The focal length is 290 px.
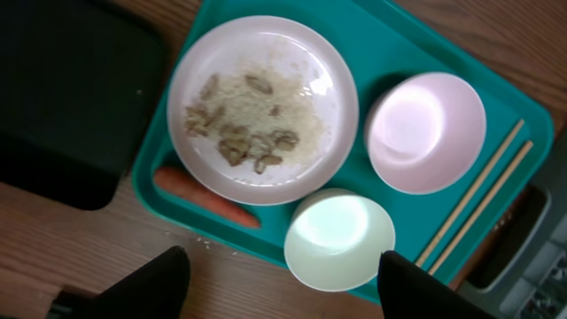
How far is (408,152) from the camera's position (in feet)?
1.074

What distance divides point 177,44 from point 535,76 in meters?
0.390

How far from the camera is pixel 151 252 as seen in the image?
338mm

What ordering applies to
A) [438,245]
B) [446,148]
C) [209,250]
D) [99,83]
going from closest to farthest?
1. [99,83]
2. [446,148]
3. [209,250]
4. [438,245]

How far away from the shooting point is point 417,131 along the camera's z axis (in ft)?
1.052

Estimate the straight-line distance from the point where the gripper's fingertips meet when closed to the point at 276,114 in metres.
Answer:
0.208

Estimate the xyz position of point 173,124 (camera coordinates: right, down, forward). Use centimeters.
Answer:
(-10.8, -3.5, 27.9)

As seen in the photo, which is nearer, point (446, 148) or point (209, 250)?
point (446, 148)

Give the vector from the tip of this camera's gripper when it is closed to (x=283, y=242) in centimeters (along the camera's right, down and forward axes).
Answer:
(-0.1, 6.6, 25.4)

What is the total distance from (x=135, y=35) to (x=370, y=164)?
0.276m

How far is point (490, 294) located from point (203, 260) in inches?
14.38

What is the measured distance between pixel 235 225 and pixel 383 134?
19.7cm

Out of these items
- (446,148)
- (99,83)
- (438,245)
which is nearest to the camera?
(99,83)

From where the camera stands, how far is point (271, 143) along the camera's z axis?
0.948 feet

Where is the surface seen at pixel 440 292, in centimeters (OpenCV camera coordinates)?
(3.5, 3.0, 6.5)

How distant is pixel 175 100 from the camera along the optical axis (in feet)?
0.907

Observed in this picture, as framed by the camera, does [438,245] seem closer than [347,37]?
No

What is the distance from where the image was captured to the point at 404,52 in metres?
0.298

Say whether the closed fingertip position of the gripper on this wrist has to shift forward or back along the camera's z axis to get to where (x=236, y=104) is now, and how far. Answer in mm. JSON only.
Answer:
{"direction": "forward", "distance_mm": 187}

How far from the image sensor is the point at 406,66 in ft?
0.993

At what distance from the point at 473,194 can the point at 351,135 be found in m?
0.188

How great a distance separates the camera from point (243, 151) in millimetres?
291

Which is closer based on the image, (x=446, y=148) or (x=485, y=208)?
(x=446, y=148)

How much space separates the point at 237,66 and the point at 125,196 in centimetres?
18.7

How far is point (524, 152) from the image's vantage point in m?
0.340

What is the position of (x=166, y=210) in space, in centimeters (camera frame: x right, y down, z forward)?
(-12.9, 5.5, 31.2)

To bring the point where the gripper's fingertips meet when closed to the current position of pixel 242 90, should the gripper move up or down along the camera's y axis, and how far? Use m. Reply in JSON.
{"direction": "up", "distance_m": 0.102}
